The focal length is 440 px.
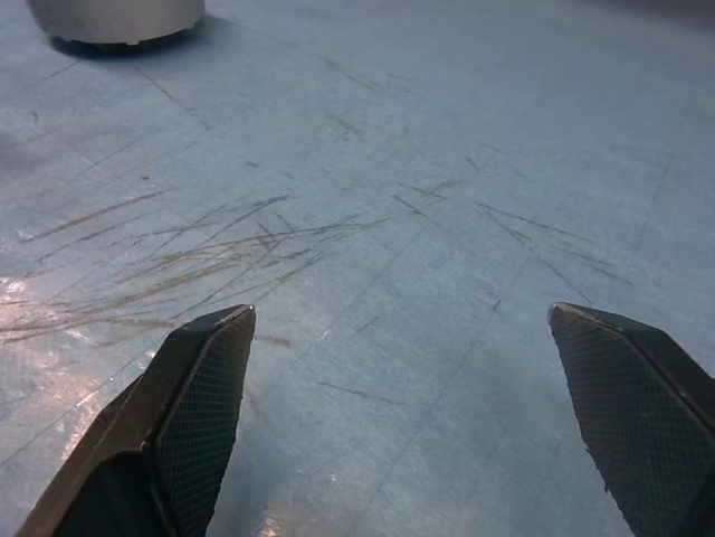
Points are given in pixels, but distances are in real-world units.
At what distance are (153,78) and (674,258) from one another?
25.5 cm

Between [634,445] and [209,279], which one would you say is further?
[209,279]

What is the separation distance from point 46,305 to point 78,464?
99mm

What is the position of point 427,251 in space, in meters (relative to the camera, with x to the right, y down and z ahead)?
(0.027, -0.008, 0.162)

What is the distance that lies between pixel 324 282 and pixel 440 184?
0.07m

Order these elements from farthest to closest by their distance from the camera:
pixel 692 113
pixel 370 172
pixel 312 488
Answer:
pixel 692 113 > pixel 370 172 > pixel 312 488

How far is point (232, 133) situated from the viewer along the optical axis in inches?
7.98

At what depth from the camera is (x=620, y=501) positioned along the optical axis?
0.08 m

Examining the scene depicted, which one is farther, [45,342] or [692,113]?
[692,113]

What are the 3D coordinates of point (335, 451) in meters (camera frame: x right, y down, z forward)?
(-0.004, 0.045, 0.112)

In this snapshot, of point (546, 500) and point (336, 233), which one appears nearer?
point (546, 500)

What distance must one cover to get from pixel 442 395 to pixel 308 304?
5.0 cm

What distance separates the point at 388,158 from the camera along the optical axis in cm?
19.9

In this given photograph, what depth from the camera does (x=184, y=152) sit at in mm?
191

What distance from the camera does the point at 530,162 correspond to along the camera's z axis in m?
0.20

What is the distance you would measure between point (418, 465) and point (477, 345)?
43 millimetres

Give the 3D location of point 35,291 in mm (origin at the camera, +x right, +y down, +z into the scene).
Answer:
(-100, 6, 138)

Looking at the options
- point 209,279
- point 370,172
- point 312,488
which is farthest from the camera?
point 370,172

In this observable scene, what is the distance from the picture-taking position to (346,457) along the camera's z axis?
0.366ft

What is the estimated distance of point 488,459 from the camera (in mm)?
113

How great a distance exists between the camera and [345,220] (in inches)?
6.69

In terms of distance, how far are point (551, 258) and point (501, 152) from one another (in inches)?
2.66

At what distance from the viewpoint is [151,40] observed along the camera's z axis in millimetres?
261
